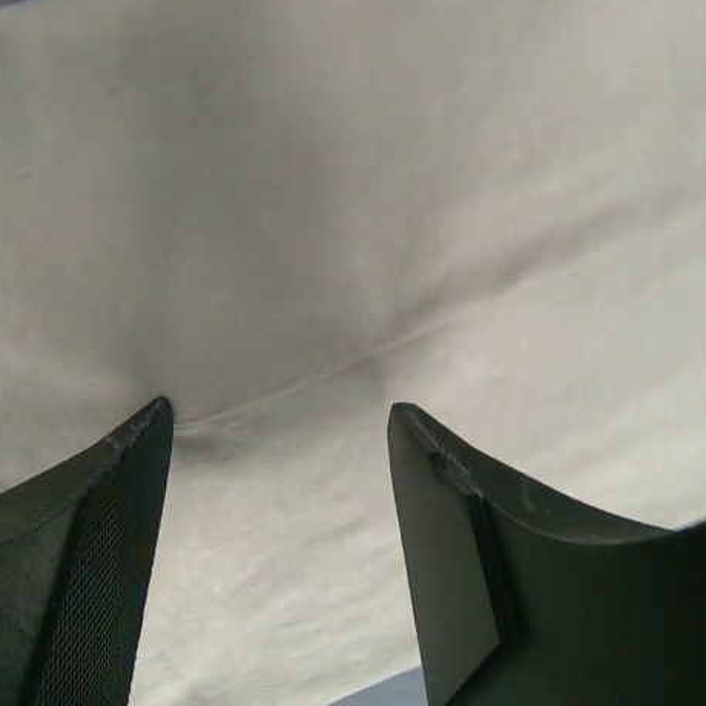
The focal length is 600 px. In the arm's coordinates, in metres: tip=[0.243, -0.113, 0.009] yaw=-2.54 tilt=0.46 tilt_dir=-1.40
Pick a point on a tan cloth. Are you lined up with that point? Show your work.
Tan cloth: at (290, 203)
Spot straight below the gripper: (282, 410)
Error right in the image ≈ 0.001 m
Error up in the image ≈ 0.053 m
Image right, in the arm's axes = (cos(yaw), sin(yaw)) = (cos(-2.54), sin(-2.54)) = (-0.824, -0.566)
Image up, in the arm's axes = (-sin(yaw), cos(yaw)) = (0.566, -0.824)
Move = error right * image right + error up * image up = 0.001 * (-0.824, -0.566) + 0.053 * (0.566, -0.824) = (0.029, -0.044) m
New position = tip + move = (0.243, -0.113) + (0.029, -0.044) = (0.272, -0.157) m
Length of the move = sqrt(0.029^2 + (-0.044)^2) = 0.053 m
Lined up (within 0.02 m)? 0.053 >= 0.02, so no
